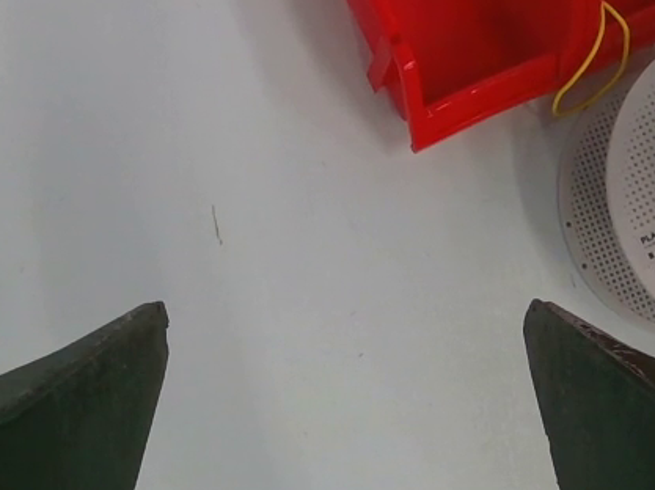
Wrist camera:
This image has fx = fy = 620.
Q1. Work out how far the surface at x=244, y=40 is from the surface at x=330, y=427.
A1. About 25.8 centimeters apart.

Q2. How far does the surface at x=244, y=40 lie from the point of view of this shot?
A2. Roughly 40.4 centimeters from the viewpoint.

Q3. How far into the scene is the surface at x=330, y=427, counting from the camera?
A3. Roughly 39.2 centimeters from the viewpoint.

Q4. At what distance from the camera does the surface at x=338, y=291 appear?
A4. That's 39.8 centimeters.

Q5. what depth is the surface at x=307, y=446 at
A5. Maybe 39.0 centimeters.

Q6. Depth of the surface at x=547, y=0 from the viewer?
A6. Looks like 36.5 centimeters.

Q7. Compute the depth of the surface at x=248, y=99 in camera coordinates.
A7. Looks like 40.1 centimeters.

